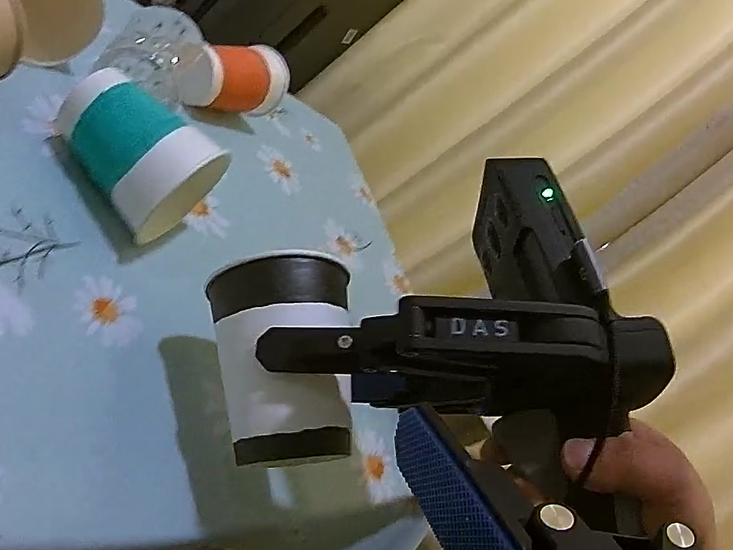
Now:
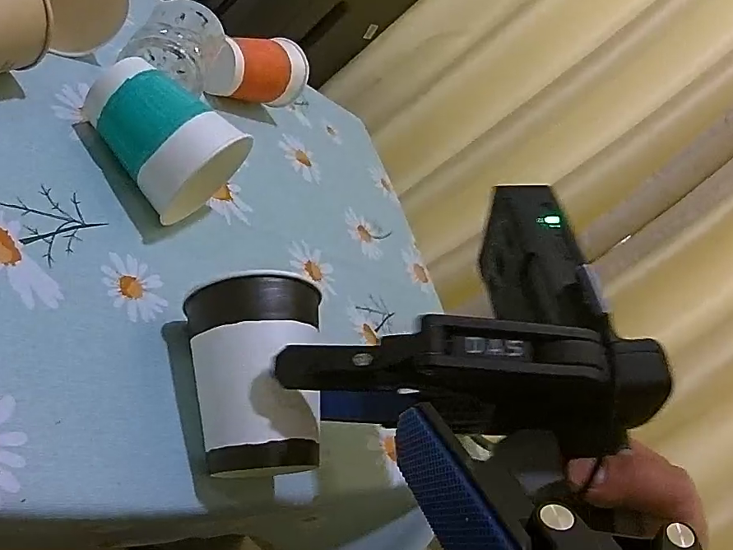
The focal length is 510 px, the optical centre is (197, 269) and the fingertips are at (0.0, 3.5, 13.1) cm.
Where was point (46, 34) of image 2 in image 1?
[18, 45]
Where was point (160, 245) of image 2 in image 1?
[135, 265]
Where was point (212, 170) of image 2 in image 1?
[190, 187]
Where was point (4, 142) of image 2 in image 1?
out of view
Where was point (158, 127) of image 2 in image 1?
[133, 142]
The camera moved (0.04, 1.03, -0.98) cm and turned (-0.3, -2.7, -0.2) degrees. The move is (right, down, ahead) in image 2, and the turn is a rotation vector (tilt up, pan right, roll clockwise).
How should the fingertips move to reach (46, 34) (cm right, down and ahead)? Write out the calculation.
In image 1: (18, 45)
Lens distortion: large, but it mostly cancels out here
With the camera's turn undone = (18, 45) rotated by (0.3, 2.7, 0.2) degrees = (45, 45)
Parallax in y = 45 - 34 = 11 px
Pixels from centre = 45 - 269 = -224 px
Depth = (focal length * move down - pixels from centre * move ahead) / parallax = (510 * 1.03 - (-224) * (-0.98)) / 11 = (525.3 - 219.52) / 11 = 305.78 / 11 = 27.8 cm
Right of the camera ≈ -9.2 cm
Down from the camera ≈ -14.4 cm
From the fingertips = (right, down, depth) - fingertips = (-9.2, -14.4, 27.8) - (0.0, 3.5, 13.1) = (-9.2, -17.9, 14.7) cm
Between the fingers? no
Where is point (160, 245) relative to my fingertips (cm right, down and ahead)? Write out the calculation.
In image 1: (135, 265)
Lens distortion: small
With the camera's turn undone = (135, 265) rotated by (0.3, 2.7, 0.2) degrees = (159, 262)
Parallax in y = 262 - 245 = 17 px
Pixels from centre = 262 - 269 = -7 px
Depth = (focal length * move down - pixels from centre * move ahead) / parallax = (510 * 1.03 - (-7) * (-0.98)) / 17 = (525.3 - 6.86) / 17 = 518.44 / 17 = 30.5 cm
Right of the camera = (x - centre x) * depth / focal length = (160 - 197) * 30.5 / 510 = -2.2 cm
Down from the camera = (y - centre y) * depth / focal length = (245 - 269) * 30.5 / 510 = -1.4 cm
From the fingertips = (right, down, depth) - fingertips = (-2.2, -1.4, 30.5) - (0.0, 3.5, 13.1) = (-2.2, -4.9, 17.4) cm
Between the fingers? no
